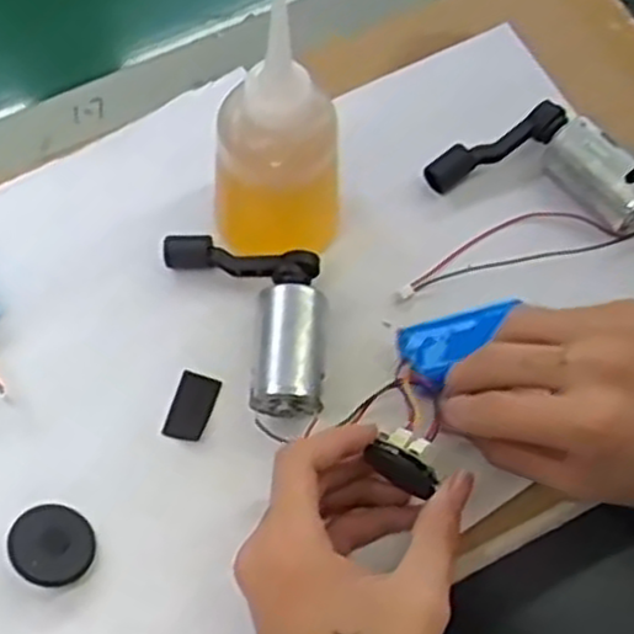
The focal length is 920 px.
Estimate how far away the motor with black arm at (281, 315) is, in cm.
45.4
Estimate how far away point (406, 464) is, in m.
0.403
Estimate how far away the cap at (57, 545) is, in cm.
42.1
